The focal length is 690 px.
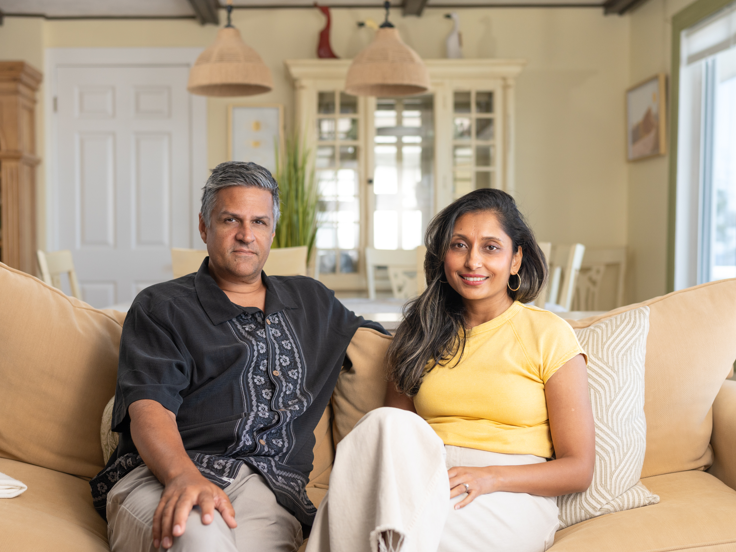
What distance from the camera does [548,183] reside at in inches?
190

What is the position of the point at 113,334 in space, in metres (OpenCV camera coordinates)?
(-0.61, 0.14, 1.63)

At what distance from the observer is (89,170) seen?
4722mm

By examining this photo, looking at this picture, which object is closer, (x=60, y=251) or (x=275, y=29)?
(x=60, y=251)

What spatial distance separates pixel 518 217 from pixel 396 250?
2.65 m

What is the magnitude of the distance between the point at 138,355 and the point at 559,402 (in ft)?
2.69

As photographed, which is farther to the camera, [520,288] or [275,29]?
[275,29]

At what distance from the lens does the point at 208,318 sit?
144 cm

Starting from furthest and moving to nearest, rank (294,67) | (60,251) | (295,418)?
1. (294,67)
2. (60,251)
3. (295,418)

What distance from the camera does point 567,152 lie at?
4822mm

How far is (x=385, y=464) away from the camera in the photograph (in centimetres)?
111

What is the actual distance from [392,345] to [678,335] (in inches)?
26.3

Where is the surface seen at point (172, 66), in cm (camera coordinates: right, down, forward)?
(-134, -143, 471)

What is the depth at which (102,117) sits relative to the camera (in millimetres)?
4721

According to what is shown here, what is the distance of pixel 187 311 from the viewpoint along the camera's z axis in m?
1.43

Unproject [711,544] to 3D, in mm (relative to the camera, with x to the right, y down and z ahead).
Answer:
(621, 486, 1282)

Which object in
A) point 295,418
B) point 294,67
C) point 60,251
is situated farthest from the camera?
point 294,67

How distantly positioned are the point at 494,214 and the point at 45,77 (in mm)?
4211

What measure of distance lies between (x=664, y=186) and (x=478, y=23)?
5.34ft

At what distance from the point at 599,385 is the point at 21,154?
3983 mm

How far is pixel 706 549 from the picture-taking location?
127 cm

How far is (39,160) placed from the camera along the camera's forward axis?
15.1 feet

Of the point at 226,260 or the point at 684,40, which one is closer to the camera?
the point at 226,260
